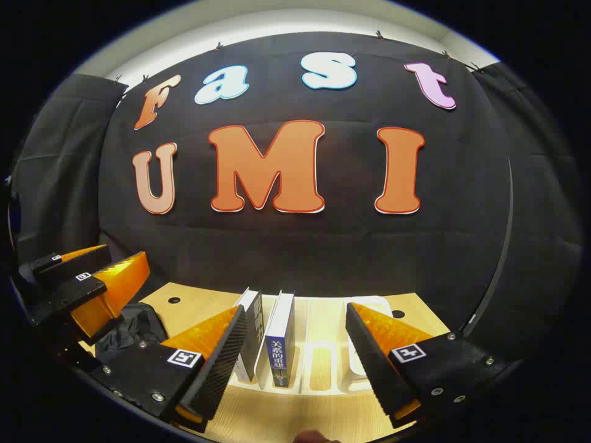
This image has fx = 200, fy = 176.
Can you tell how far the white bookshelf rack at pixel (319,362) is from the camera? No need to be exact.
Approx. 37 cm
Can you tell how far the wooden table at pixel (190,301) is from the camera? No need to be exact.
Approx. 64 cm
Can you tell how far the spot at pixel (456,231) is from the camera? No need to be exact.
Approx. 57 cm
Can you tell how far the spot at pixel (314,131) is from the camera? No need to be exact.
Approx. 52 cm
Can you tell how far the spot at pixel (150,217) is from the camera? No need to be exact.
Approx. 66 cm
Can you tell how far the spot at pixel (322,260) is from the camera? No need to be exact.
Approx. 64 cm
